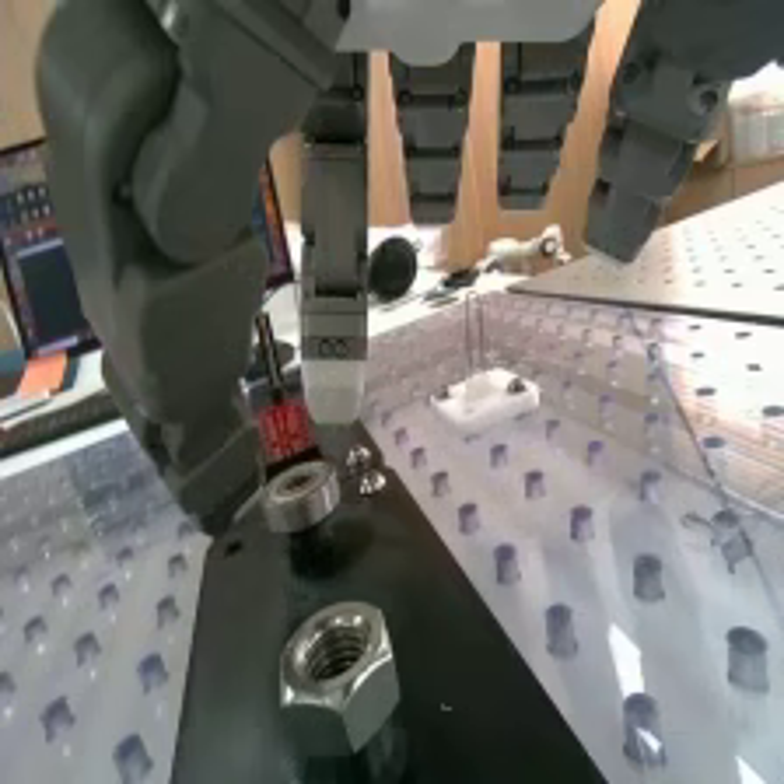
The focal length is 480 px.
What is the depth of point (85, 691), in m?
0.133
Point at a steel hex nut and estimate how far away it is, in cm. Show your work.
Position in the image: (355, 680)
Endpoints: (281, 679), (397, 679)
Size in pixels = 397 - 281 = 116 px
Actual size ~ 1.9 cm
Distance = focal length * actual size / size in pixels = 480 * 1.9 / 116 = 7.9 cm
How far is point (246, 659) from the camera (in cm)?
11.0
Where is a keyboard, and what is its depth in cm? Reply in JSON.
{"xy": [96, 411], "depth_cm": 79.1}
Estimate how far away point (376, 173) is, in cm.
240.5
